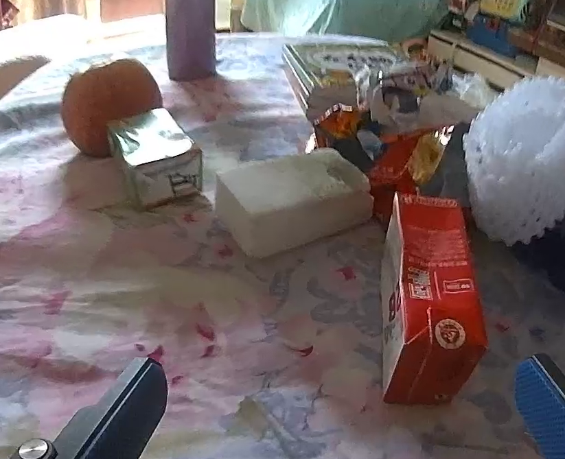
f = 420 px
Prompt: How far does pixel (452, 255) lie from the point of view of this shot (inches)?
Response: Roughly 6.9 in

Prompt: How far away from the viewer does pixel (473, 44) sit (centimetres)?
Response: Roughly 156.5 cm

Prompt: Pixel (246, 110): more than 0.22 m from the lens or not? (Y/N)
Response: Y

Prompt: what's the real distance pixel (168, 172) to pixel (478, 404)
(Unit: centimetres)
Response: Roughly 23.6 cm

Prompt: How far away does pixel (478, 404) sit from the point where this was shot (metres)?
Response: Roughly 0.167 m

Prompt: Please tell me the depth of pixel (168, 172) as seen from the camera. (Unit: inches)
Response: Roughly 11.3 in

